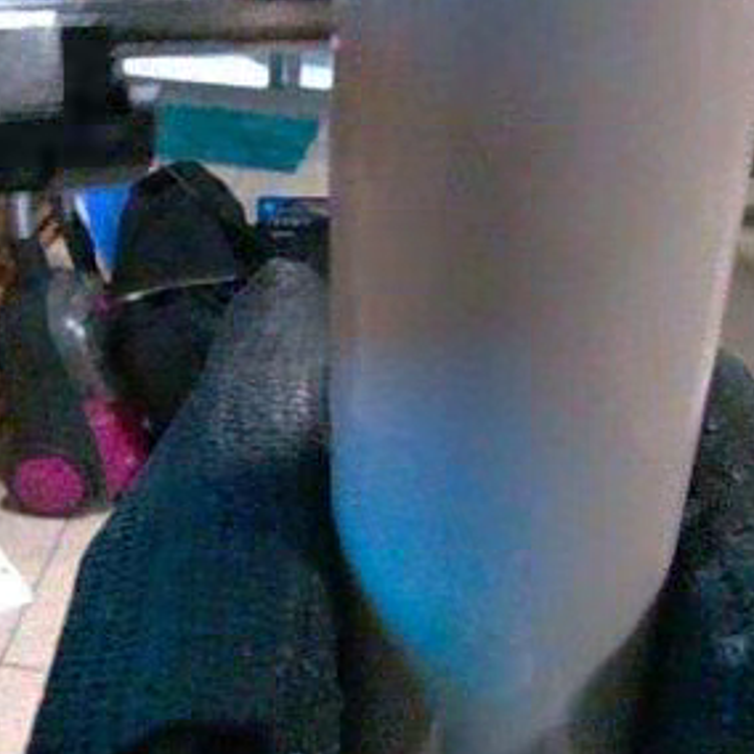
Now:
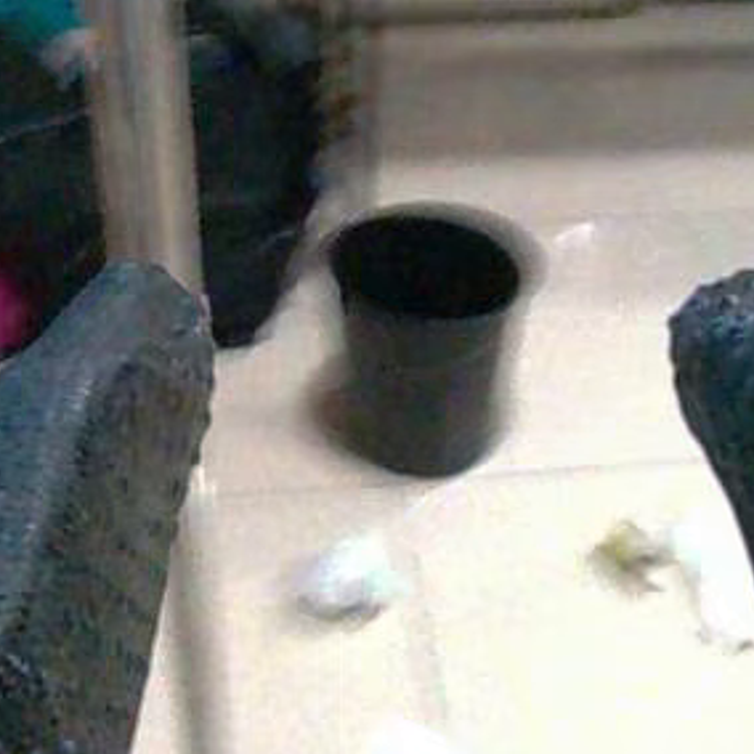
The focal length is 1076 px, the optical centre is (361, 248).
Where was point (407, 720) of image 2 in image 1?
out of view
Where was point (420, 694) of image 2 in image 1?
out of view
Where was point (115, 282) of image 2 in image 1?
on the gripper
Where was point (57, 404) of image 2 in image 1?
on the gripper
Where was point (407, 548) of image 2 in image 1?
out of view
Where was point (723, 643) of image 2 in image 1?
out of view
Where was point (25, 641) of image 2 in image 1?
on the gripper
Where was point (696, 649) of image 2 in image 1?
out of view
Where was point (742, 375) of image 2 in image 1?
on the gripper
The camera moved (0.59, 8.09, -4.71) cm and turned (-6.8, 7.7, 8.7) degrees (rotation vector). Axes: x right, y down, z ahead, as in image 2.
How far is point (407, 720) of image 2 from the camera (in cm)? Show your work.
Match in image 1: out of view, so can't triangulate
Depth ≈ 97.0 cm
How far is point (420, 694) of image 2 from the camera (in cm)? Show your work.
Match in image 1: out of view, so can't triangulate
Depth ≈ 99.0 cm
